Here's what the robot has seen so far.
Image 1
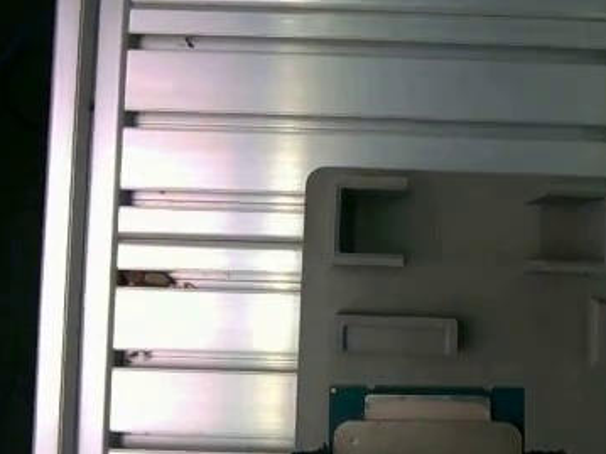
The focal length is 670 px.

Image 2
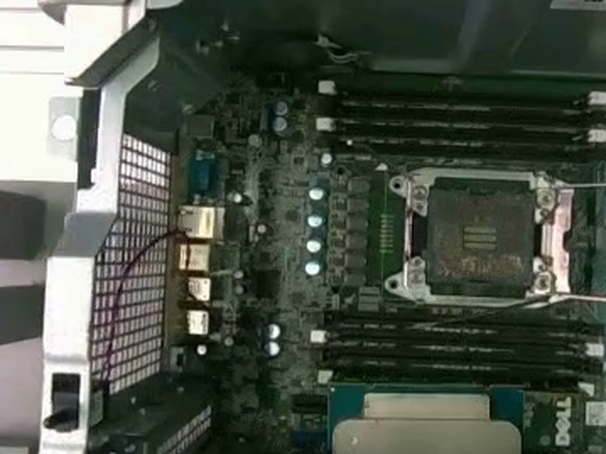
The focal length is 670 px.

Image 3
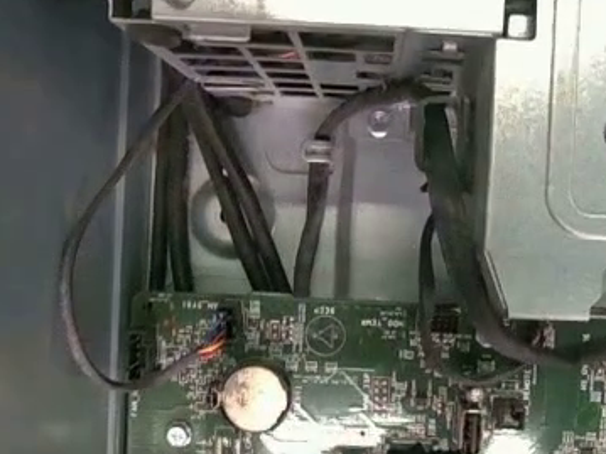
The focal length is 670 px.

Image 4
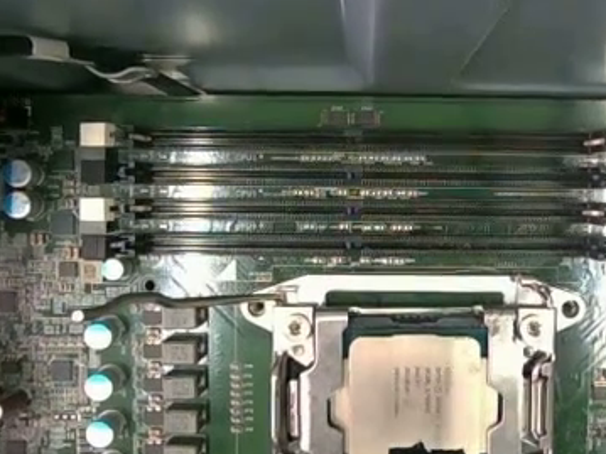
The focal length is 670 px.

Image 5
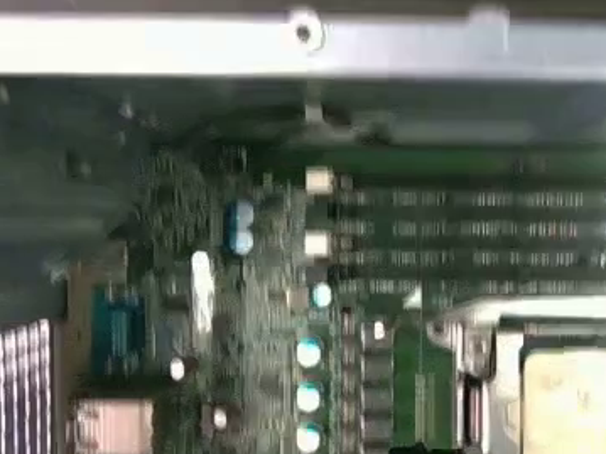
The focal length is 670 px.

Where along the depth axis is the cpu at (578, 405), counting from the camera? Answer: around 21.9 cm
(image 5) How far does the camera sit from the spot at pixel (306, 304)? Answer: around 23.5 cm
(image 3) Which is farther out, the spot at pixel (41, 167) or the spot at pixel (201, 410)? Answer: the spot at pixel (201, 410)
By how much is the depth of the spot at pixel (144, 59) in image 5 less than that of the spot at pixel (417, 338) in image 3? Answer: 12.2 cm
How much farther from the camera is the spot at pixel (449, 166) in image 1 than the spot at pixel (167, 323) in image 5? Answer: 8.7 cm
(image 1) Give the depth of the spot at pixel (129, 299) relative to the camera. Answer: around 34.5 cm
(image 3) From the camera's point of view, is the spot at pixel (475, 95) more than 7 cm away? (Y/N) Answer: Y
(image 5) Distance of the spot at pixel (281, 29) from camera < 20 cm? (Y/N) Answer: Y
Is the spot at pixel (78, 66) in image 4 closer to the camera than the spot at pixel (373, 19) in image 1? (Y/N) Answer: Y
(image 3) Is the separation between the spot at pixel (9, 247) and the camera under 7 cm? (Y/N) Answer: N
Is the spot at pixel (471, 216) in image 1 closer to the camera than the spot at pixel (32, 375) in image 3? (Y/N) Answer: N
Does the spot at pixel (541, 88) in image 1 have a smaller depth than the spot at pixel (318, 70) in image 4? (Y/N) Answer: N
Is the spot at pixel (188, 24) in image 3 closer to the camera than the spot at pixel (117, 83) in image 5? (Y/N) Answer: N
